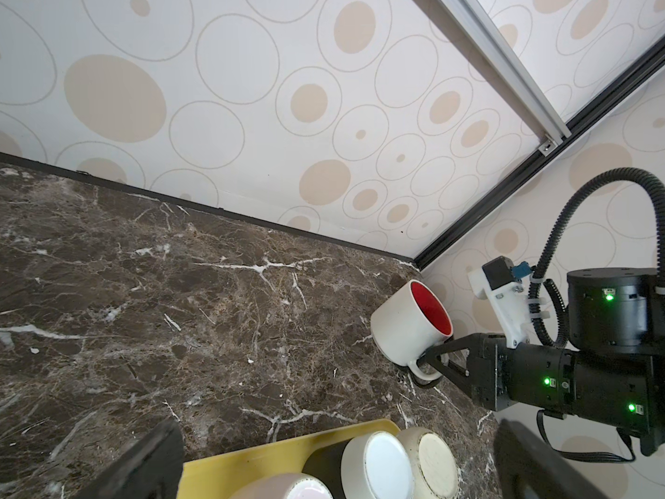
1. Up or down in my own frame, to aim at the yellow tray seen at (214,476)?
down
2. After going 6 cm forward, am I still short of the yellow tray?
yes
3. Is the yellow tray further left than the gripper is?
yes
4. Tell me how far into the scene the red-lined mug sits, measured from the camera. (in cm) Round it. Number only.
39
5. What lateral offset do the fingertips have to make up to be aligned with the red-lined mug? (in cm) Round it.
right by 9
